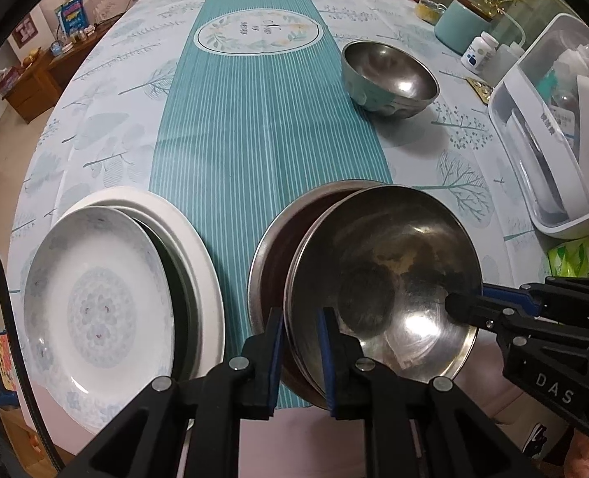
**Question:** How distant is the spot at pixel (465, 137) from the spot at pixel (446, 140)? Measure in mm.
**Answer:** Close to 45 millimeters.

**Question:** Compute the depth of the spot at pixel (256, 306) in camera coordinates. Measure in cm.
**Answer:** The depth is 13.5 centimeters.

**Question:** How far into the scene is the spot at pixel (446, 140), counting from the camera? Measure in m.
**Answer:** About 0.257 meters.

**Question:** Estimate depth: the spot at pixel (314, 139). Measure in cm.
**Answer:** Somewhere near 23.4 centimeters.

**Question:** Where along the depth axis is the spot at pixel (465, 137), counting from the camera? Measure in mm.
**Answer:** Somewhere near 265 millimeters.

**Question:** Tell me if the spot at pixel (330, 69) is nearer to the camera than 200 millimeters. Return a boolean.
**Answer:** false

